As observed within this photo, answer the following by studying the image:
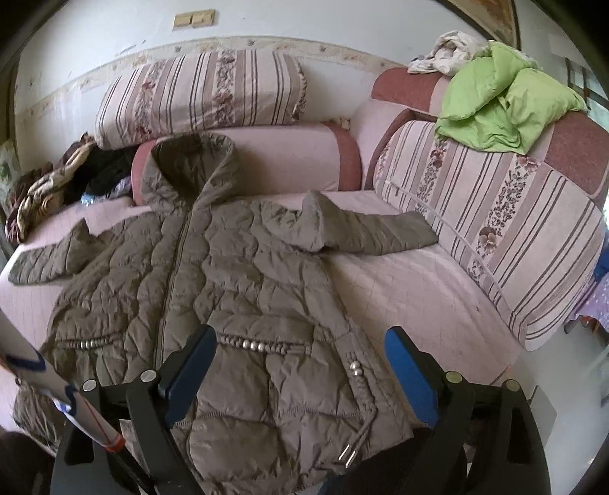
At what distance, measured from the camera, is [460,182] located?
1.474 ft

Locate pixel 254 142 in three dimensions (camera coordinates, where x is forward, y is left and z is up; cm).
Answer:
(66.6, 14.6, 38.0)

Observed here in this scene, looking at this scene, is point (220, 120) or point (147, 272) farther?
point (220, 120)

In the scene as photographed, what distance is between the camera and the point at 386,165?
71.8cm

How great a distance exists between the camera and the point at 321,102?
2.714ft

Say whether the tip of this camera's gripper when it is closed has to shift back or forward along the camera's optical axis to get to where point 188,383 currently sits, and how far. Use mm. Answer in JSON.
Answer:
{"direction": "back", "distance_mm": 57}

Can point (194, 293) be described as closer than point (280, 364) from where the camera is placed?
No

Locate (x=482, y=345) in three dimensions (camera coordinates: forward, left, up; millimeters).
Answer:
(299, -321, -147)

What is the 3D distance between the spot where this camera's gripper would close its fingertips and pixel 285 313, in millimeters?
190

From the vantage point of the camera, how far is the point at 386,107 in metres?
0.723

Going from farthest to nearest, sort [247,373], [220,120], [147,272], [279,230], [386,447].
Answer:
1. [220,120]
2. [279,230]
3. [147,272]
4. [247,373]
5. [386,447]

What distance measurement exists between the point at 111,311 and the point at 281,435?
0.293 metres

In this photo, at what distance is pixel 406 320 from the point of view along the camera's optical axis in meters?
0.348

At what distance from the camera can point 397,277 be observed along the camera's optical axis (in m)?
0.439

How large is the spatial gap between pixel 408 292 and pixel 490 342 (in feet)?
0.649

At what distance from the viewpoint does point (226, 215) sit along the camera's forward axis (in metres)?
0.521

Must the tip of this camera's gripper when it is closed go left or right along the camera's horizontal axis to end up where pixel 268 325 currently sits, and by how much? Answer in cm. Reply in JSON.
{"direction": "left", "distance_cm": 4.0}

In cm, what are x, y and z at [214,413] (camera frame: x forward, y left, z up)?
(19.1, 8.7, -15.4)

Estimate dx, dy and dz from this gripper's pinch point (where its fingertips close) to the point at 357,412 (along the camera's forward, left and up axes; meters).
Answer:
(0.075, -0.060, -0.121)

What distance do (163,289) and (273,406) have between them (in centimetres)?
24.8

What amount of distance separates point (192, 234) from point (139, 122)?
0.501 metres

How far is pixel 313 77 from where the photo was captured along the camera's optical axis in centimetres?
75.0

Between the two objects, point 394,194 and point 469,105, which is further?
point 394,194

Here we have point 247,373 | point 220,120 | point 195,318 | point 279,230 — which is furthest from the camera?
point 220,120

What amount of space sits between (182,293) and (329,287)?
0.223 m

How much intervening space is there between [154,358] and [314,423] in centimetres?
20.4

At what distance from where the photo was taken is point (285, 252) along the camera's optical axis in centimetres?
42.6
